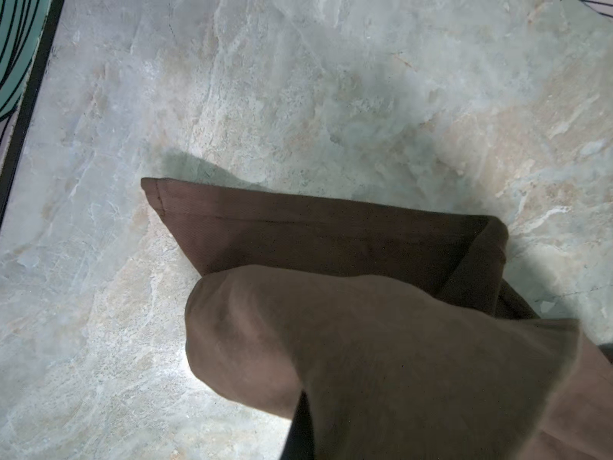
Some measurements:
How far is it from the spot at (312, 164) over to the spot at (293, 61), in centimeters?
Approximately 9.1cm
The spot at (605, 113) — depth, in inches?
Approximately 11.2in
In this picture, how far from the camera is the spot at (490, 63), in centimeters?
Approximately 26.7cm
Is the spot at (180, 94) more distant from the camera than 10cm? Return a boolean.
True
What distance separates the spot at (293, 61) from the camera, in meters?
Approximately 0.250m
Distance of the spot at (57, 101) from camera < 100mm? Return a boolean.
False
